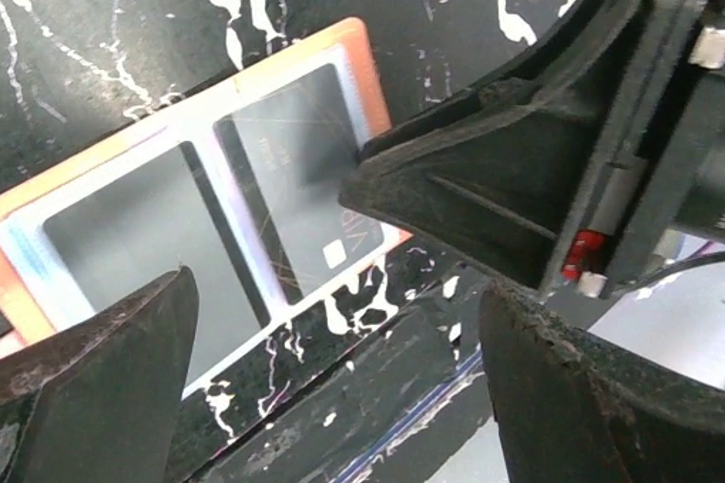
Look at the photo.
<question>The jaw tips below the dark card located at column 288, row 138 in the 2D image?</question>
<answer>yes</answer>
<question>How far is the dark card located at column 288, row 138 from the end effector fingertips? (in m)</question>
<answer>0.095 meters</answer>
